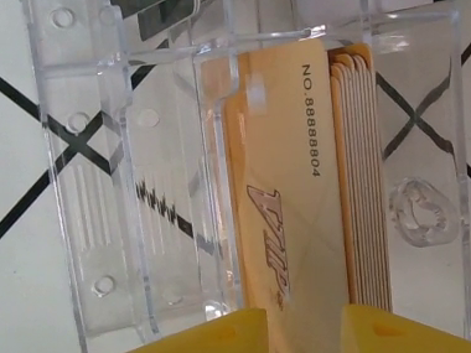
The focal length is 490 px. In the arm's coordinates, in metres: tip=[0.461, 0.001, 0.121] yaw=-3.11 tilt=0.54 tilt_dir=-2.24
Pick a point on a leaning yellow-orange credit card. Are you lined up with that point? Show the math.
Leaning yellow-orange credit card: at (272, 208)
Where the gripper would land: (244, 267)
Offset right in the picture ≈ 0.005 m
Offset up in the picture ≈ 0.018 m
Picture right, in the arm's axes = (cos(yaw), sin(yaw)) = (cos(-3.11), sin(-3.11)) = (-1.000, -0.032)
Picture up, in the arm's axes = (-sin(yaw), cos(yaw)) = (0.032, -1.000)
Move = offset right · picture right + offset up · picture up = 0.005 · (-1.000, -0.032) + 0.018 · (0.032, -1.000) = (-0.004, -0.018) m
New position = tip + move = (0.461, 0.001) + (-0.004, -0.018) = (0.457, -0.017) m
Length of the move = √((-0.004)² + (-0.018)²) = 0.018 m
Lined up (within 0.02 m)? 0.018 < 0.02, so yes
